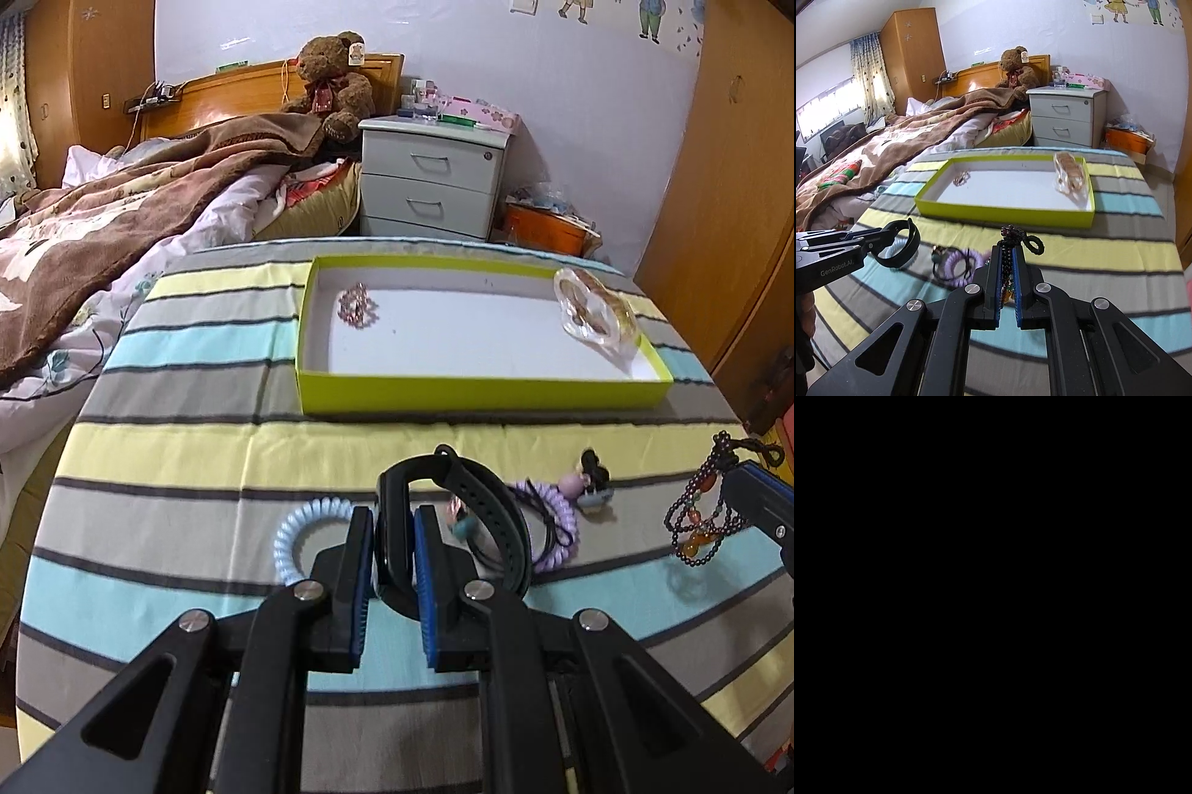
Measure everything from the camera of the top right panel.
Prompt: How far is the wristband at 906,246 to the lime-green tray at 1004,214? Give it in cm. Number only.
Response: 13.1

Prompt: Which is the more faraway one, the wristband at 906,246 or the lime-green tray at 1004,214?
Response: lime-green tray

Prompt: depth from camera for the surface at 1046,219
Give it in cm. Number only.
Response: 23.3

